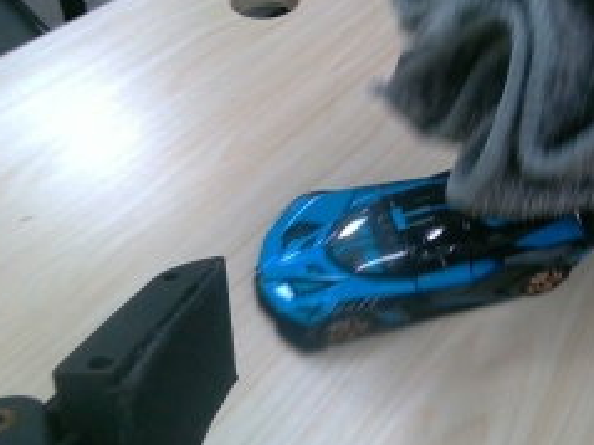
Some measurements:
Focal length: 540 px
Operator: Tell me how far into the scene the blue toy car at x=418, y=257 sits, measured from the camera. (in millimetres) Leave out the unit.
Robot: 213
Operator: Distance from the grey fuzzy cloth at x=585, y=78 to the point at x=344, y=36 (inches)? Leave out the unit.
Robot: 9.5
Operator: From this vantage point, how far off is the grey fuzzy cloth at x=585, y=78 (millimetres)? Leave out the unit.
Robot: 146
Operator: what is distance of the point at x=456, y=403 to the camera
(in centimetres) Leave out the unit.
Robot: 20.1
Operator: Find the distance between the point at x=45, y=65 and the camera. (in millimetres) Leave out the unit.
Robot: 358
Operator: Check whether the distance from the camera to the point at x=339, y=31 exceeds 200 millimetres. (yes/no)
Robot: Yes
